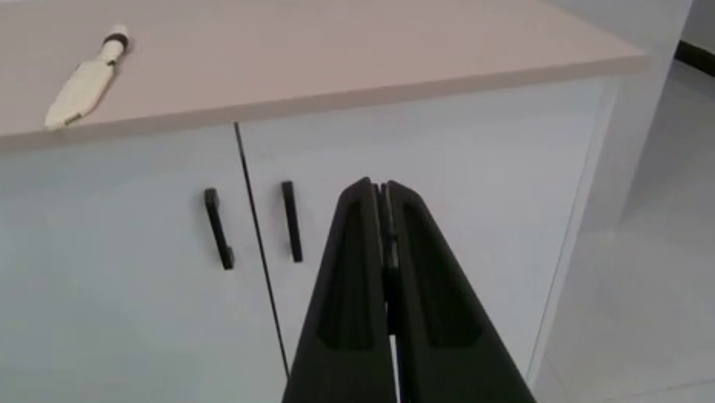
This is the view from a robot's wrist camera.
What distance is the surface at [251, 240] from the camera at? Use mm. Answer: Close to 619 mm.
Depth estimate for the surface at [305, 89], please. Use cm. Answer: 52.1 cm or so.
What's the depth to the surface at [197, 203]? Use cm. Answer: I'd say 57.0 cm.
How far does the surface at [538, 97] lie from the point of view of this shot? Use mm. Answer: Somewhere near 570 mm.
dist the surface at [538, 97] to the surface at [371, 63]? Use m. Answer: I'd say 0.193 m.
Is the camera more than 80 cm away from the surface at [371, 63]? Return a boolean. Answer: False
